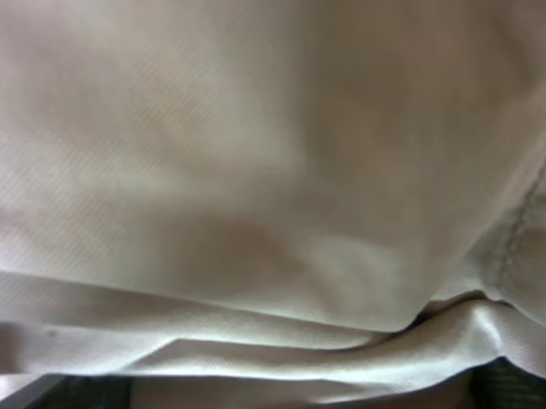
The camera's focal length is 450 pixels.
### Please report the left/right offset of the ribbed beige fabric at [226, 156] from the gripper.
It's 1.1 centimetres to the left.

